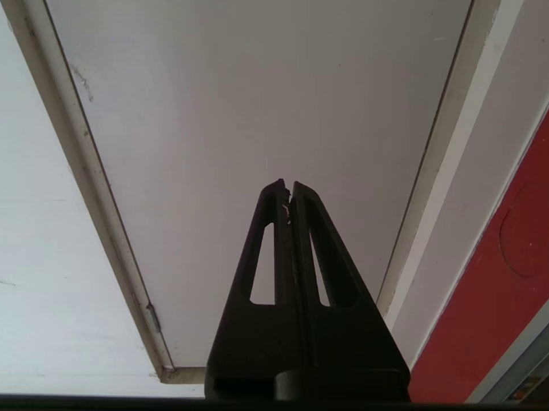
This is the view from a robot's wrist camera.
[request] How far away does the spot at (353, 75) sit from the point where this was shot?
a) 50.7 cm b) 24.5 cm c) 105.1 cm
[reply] a
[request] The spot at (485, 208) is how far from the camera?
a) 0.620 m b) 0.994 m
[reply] a
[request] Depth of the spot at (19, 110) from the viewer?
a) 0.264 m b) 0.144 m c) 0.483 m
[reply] c
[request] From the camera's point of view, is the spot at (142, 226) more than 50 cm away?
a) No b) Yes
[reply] b
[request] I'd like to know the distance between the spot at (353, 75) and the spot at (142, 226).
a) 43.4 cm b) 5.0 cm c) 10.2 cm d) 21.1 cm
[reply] a
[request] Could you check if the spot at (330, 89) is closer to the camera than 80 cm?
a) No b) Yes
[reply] b
